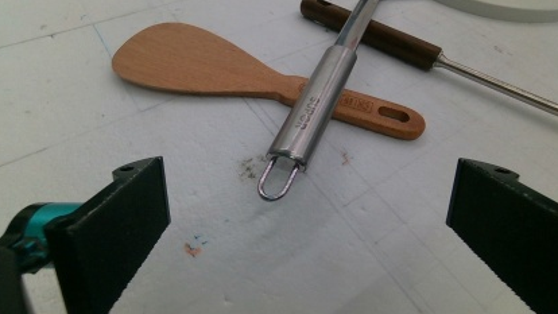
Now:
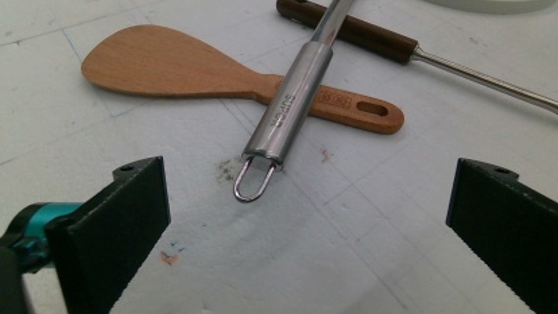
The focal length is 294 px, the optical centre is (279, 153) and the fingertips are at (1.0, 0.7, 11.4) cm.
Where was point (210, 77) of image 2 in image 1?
[235, 76]
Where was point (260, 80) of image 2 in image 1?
[284, 81]
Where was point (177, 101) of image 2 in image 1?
[202, 99]
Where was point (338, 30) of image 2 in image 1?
[363, 34]
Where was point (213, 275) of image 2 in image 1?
[235, 269]
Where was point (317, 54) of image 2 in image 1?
[341, 58]
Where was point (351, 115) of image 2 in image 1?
[372, 119]
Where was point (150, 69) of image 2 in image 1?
[176, 66]
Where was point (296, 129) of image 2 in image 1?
[319, 132]
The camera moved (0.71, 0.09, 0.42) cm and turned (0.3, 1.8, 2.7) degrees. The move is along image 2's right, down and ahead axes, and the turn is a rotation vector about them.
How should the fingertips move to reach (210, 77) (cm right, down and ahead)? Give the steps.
Same point in image 1: (235, 76)
Lens distortion: small
Without the rotation = (235, 76) rotated by (-0.3, -1.8, -2.7) degrees = (222, 80)
Parallax in x = 222 - 210 = 12 px
Pixels from centre = 222 - 279 = -57 px
Depth = (focal length * move right - pixels from centre * move ahead) / parallax = (294 * 0.71 - (-57) * 0.42) / 12 = (208.74 - (-23.94)) / 12 = 232.68 / 12 = 19.4 cm
Right of the camera = (x - centre x) * depth / focal length = (210 - 279) * 19.4 / 294 = -4.6 cm
Down from the camera = (y - centre y) * depth / focal length = (77 - 153) * 19.4 / 294 = -5.0 cm
From the fingertips = (right, down, depth) - fingertips = (-4.6, -5.0, 19.4) - (1.0, 0.7, 11.4) = (-5.6, -5.7, 8.0) cm
Between the fingers? no
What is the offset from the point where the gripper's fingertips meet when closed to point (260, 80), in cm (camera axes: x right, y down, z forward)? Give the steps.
Same point in image 1: (284, 81)
Lens distortion: small
Without the rotation = (284, 81) rotated by (-0.3, -1.8, -2.7) degrees = (271, 83)
Parallax in x = 271 - 260 = 11 px
Pixels from centre = 271 - 279 = -8 px
Depth = (focal length * move right - pixels from centre * move ahead) / parallax = (294 * 0.71 - (-8) * 0.42) / 11 = (208.74 - (-3.36)) / 11 = 212.1 / 11 = 19.3 cm
Right of the camera = (x - centre x) * depth / focal length = (260 - 279) * 19.3 / 294 = -1.2 cm
Down from the camera = (y - centre y) * depth / focal length = (80 - 153) * 19.3 / 294 = -4.8 cm
From the fingertips = (right, down, depth) - fingertips = (-1.2, -4.8, 19.3) - (1.0, 0.7, 11.4) = (-2.2, -5.5, 7.9) cm
Between the fingers? no
